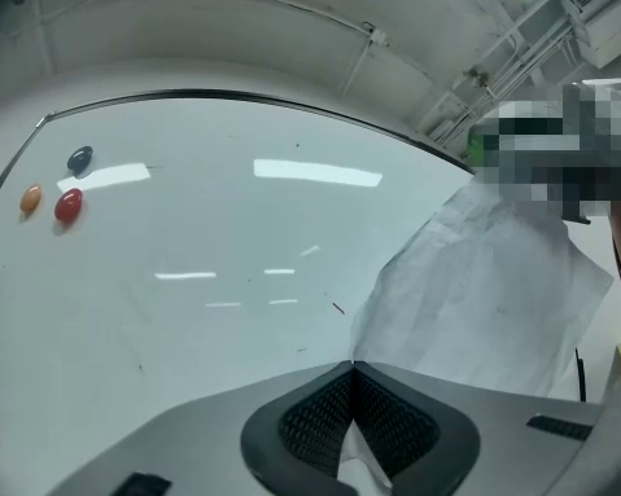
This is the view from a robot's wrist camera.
Depth estimate for the point at x=232, y=223, please. -> Estimated at 14 cm.
Depth estimate for the point at x=427, y=137, please. -> Estimated at 161 cm.
Depth estimate for the point at x=231, y=275, please. -> Estimated at 13 cm.
Depth estimate for the point at x=315, y=224, please. -> Estimated at 16 cm.
